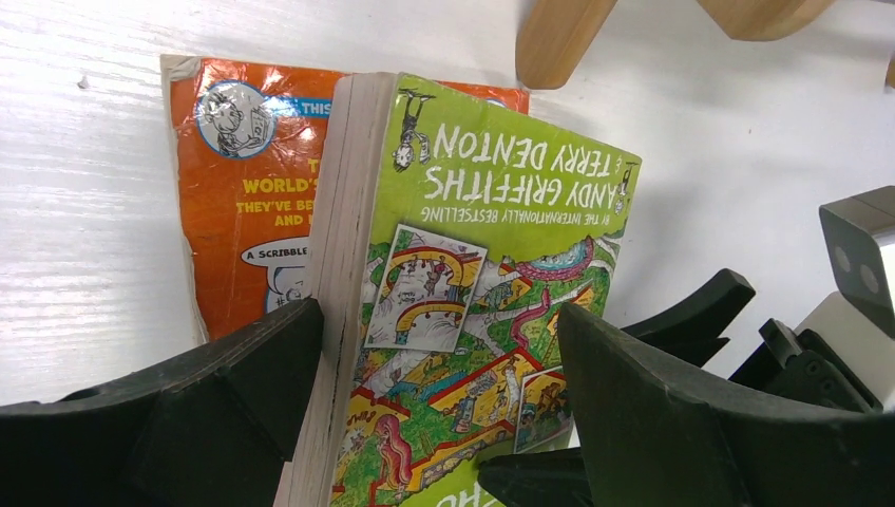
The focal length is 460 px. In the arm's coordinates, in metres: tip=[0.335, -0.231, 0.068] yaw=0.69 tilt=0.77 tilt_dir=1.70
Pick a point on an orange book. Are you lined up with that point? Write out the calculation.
Orange book: at (247, 108)
Going straight down, the gripper lands at: (439, 309)
Gap right in the picture ≈ -0.049 m
Gap up in the picture ≈ 0.064 m
Picture right, in the arm's axes = (cos(yaw), sin(yaw)) = (cos(0.69), sin(0.69)) = (0.771, 0.637)
Picture up, in the arm's axes = (-sin(yaw), cos(yaw)) = (-0.637, 0.771)
Move = gap right × picture right + gap up × picture up = -0.049 × (0.771, 0.637) + 0.064 × (-0.637, 0.771) = (-0.079, 0.018) m
New position = tip + move = (0.335, -0.231) + (-0.079, 0.018) = (0.256, -0.213) m
Length of the move = √((-0.079)² + 0.018²) = 0.081 m
Lined up (within 0.02 m)? 0.081 ≥ 0.02, so no
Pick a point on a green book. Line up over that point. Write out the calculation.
Green book: at (474, 203)
Going straight down, the gripper lands at: (439, 309)
Gap right in the picture ≈ 0.012 m
Gap up in the picture ≈ 0.034 m
Picture right, in the arm's axes = (cos(yaw), sin(yaw)) = (cos(0.69), sin(0.69)) = (0.771, 0.637)
Picture up, in the arm's axes = (-sin(yaw), cos(yaw)) = (-0.637, 0.771)
Move = gap right × picture right + gap up × picture up = 0.012 × (0.771, 0.637) + 0.034 × (-0.637, 0.771) = (-0.012, 0.034) m
New position = tip + move = (0.335, -0.231) + (-0.012, 0.034) = (0.323, -0.197) m
Length of the move = √((-0.012)² + 0.034²) = 0.036 m
Lined up before the move (within 0.02 m)? 0.036 ≥ 0.02, so no
